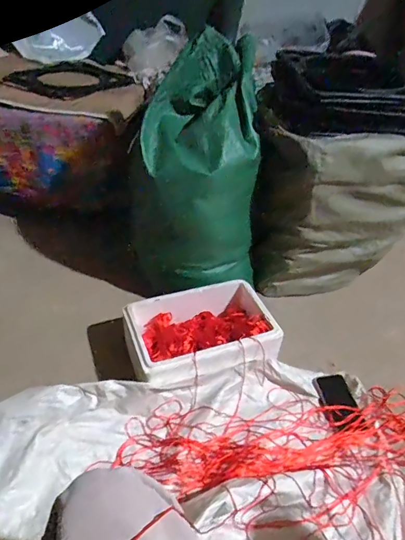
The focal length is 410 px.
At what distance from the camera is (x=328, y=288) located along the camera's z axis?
4.040ft

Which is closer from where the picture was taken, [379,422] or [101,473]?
[101,473]

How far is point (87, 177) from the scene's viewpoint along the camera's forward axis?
51.76 inches

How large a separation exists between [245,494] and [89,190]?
1.00 meters

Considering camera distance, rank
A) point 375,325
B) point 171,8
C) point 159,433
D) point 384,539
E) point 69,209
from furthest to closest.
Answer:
point 171,8 > point 69,209 > point 375,325 > point 159,433 > point 384,539

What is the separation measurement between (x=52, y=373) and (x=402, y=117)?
4.246 ft

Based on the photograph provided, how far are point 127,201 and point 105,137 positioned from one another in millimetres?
201

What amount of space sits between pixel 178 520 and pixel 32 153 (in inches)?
48.37

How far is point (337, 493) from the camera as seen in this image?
800 mm

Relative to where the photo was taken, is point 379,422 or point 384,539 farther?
point 379,422

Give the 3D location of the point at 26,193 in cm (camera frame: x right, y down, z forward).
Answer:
(-59.6, -26.1, 138.7)

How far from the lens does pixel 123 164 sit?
4.121 feet

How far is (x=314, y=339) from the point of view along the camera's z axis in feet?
4.37

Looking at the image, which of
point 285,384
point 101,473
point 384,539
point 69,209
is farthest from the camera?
point 69,209

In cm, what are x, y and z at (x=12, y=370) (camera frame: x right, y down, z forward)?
(-64.8, 34.1, 139.0)

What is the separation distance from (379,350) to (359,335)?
7.2 centimetres

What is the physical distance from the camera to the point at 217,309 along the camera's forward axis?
1.11 m

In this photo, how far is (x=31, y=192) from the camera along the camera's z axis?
1385 mm

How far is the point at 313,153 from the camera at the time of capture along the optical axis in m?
0.92

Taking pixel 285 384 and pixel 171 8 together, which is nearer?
pixel 285 384

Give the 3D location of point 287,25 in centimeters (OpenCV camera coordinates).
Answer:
(33.1, -95.3, 158.9)

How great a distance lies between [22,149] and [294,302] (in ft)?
3.31

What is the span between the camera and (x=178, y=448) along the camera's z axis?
85.5cm
